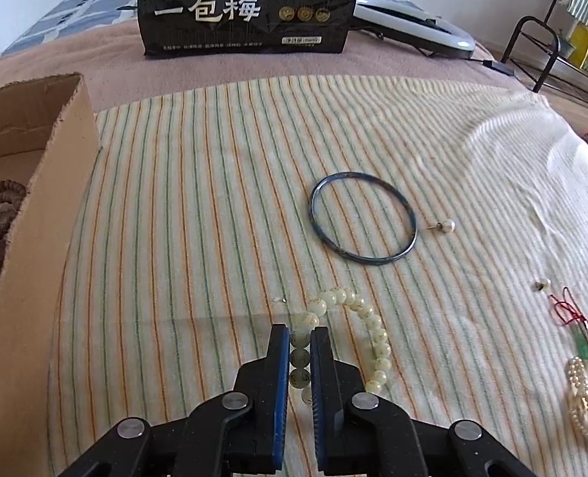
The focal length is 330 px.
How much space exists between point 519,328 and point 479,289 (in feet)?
0.127

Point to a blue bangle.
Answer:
(364, 217)

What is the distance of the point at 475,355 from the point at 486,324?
23mm

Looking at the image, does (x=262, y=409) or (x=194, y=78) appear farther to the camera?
(x=194, y=78)

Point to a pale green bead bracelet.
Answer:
(375, 330)

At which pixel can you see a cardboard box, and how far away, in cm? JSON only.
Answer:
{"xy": [25, 289], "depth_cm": 10.7}

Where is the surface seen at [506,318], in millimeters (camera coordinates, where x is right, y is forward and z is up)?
(132, 174, -48)

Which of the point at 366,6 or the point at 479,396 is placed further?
the point at 366,6

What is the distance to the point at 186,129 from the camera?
0.235 meters

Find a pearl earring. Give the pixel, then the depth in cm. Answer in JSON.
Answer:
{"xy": [448, 225], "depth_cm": 20.4}

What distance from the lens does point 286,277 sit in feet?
0.569

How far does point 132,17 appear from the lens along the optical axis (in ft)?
1.405

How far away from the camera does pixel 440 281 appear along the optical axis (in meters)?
0.184

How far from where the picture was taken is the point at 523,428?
134 millimetres

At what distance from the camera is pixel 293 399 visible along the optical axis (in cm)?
13.9

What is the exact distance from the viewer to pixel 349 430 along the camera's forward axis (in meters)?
0.071

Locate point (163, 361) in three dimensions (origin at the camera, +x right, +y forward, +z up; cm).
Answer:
(-6.1, 14.0, -5.7)

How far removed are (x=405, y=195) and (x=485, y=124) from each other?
174mm

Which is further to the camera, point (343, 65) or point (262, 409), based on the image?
point (343, 65)

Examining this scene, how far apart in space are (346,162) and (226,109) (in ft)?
0.350

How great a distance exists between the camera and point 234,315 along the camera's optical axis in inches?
6.21
